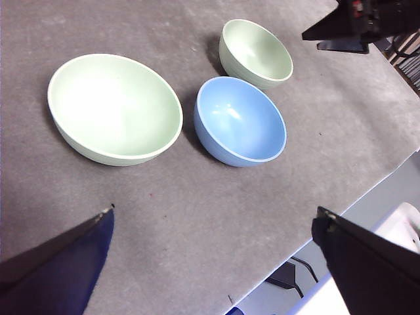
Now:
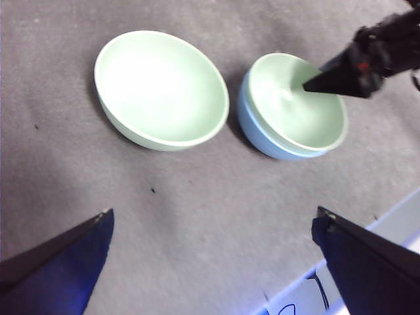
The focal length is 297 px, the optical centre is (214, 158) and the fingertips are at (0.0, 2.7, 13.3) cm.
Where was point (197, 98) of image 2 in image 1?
[154, 113]
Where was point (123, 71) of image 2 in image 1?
[78, 93]
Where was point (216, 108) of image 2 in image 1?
[171, 122]
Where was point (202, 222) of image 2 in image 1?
[164, 232]
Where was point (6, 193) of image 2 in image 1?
out of view
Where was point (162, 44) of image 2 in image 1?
[115, 65]
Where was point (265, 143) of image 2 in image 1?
[223, 153]
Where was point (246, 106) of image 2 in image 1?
[203, 121]
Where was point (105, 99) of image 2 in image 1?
[59, 120]
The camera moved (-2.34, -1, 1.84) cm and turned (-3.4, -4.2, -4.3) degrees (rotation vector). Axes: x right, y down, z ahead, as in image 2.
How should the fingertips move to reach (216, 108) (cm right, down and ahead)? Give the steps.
In image 1: (171, 122)
Lens distortion: small
Corrected for the turn = (171, 122) rotated by (3.4, 4.2, 4.3) degrees = (196, 102)
Parallax in x = 196 - 216 = -20 px
Pixels from centre = 196 - 214 = -18 px
Depth = (focal length * move right - pixels from centre * move ahead) / parallax = (297 * (-2.34) - (-18) * 1.84) / (-20) = (-694.98 - (-33.12)) / (-20) = -661.86 / (-20) = 33.1 cm
Right of the camera = (x - centre x) * depth / focal length = (216 - 214) * 33.1 / 297 = 0.2 cm
Down from the camera = (y - centre y) * depth / focal length = (108 - 158) * 33.1 / 297 = -5.6 cm
Offset = (right, down, depth) - fingertips = (0.2, -5.6, 33.1) - (0.0, 2.7, 13.3) = (0.2, -8.3, 19.8) cm
Between the fingers? no
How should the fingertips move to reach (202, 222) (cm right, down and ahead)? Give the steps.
In image 1: (164, 232)
Lens distortion: small
Corrected for the turn = (164, 232) rotated by (3.4, 4.2, 4.3) degrees = (182, 210)
Parallax in x = 182 - 202 = -20 px
Pixels from centre = 182 - 214 = -32 px
Depth = (focal length * move right - pixels from centre * move ahead) / parallax = (297 * (-2.34) - (-32) * 1.84) / (-20) = (-694.98 - (-58.88)) / (-20) = -636.1 / (-20) = 31.8 cm
Right of the camera = (x - centre x) * depth / focal length = (202 - 214) * 31.8 / 297 = -1.3 cm
Down from the camera = (y - centre y) * depth / focal length = (222 - 158) * 31.8 / 297 = 6.9 cm
Offset = (right, down, depth) - fingertips = (-1.3, 6.9, 31.8) - (0.0, 2.7, 13.3) = (-1.3, 4.2, 18.5) cm
Between the fingers? no
